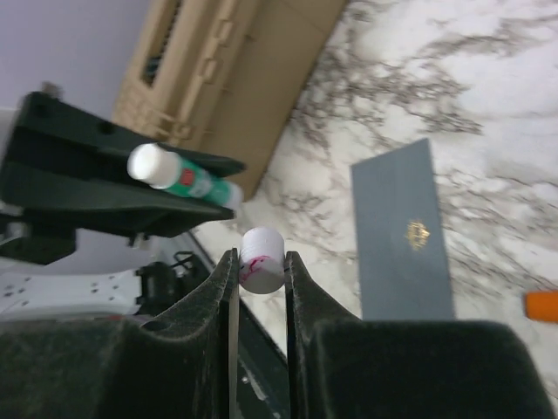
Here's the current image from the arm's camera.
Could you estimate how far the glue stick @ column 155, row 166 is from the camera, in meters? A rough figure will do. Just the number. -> 0.16
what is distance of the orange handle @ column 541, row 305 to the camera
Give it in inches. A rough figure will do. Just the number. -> 11
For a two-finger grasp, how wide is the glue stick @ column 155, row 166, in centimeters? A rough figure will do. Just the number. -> 2
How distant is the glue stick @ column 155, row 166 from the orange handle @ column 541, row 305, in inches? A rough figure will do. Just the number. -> 12
